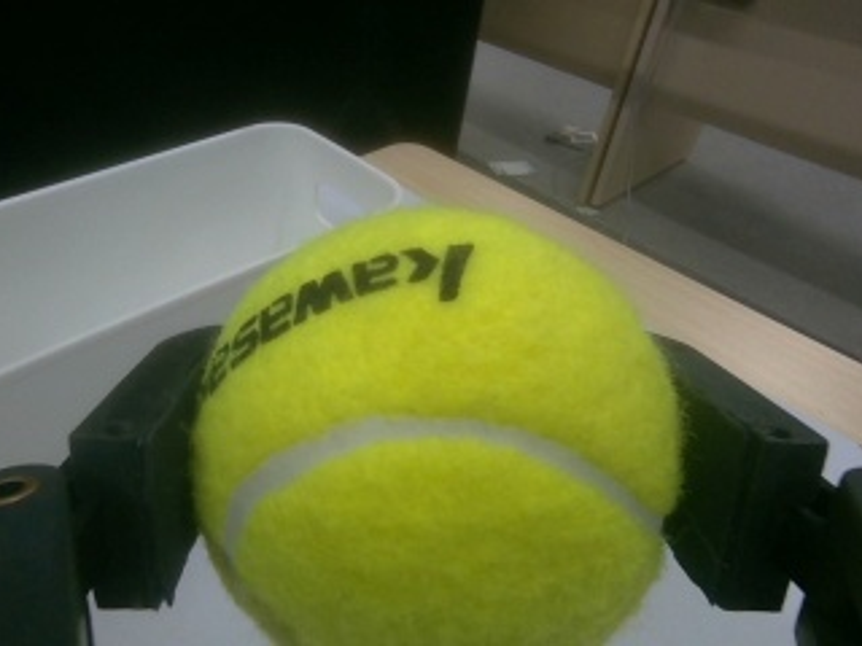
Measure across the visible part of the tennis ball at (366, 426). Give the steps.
Physical span ~ 5.7 cm
Endpoints: (197, 426), (677, 426)
Span in pixels = 677 - 197 = 480 px
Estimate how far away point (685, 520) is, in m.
0.08
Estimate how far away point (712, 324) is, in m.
0.37
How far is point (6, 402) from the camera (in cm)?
16.8
